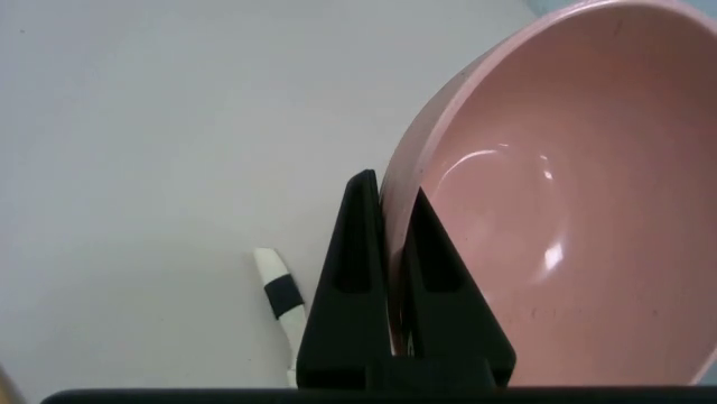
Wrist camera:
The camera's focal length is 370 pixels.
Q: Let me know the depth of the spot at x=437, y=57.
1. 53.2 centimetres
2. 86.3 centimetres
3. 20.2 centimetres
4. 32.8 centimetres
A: 1. 53.2 centimetres
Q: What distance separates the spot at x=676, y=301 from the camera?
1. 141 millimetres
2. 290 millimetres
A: 1. 141 millimetres
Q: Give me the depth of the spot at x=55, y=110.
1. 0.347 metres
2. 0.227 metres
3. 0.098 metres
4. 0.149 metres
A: 1. 0.347 metres
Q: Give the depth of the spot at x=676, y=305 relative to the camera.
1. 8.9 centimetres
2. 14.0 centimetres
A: 2. 14.0 centimetres
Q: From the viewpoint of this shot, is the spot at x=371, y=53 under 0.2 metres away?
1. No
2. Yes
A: 1. No
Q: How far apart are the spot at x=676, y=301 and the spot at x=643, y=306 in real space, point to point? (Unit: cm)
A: 1.1 centimetres.
